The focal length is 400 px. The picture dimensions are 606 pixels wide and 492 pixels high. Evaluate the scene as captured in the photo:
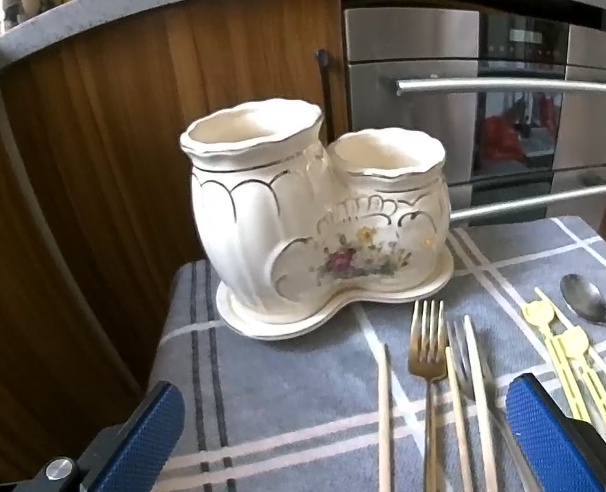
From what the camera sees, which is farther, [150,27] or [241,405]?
[150,27]

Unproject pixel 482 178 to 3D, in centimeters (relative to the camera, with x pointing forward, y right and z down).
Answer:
(62.1, 30.2, -11.9)

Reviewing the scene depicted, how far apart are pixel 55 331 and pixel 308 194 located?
1.540ft

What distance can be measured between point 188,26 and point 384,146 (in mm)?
311

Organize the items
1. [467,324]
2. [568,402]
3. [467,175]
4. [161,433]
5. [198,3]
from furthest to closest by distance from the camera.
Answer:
[467,175] → [198,3] → [467,324] → [568,402] → [161,433]

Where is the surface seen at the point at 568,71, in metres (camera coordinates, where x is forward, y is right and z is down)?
(0.528, 0.447, -0.314)

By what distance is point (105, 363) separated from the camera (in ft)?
2.027

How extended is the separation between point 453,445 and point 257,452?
118 millimetres

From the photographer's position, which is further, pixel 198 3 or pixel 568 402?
pixel 198 3

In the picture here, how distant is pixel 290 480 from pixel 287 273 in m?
0.123

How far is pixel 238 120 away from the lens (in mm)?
260

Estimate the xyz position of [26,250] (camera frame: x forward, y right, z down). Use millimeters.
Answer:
(451, -382, -1)

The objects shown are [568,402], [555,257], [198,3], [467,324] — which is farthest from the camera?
[198,3]

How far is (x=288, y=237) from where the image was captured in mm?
227

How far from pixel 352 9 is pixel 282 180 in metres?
0.361

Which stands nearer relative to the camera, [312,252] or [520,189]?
[312,252]

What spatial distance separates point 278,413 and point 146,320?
47.9 centimetres

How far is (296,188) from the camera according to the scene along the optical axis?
21.8cm

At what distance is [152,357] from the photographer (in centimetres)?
69.3

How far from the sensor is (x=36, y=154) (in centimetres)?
45.6

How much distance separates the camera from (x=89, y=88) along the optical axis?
17.00 inches

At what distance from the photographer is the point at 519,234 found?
1.176ft

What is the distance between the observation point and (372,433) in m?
0.217
